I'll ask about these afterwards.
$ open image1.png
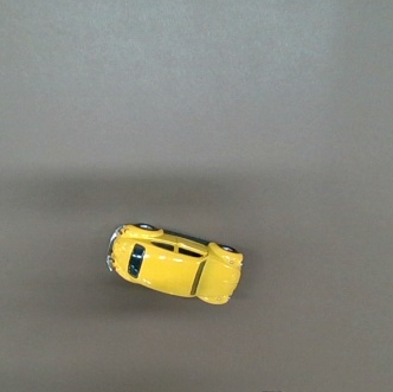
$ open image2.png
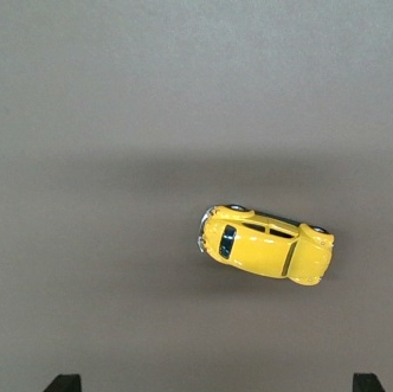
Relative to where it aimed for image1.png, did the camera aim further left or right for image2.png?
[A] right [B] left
B

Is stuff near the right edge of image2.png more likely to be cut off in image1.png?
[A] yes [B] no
B

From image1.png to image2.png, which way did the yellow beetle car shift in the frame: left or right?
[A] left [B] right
B

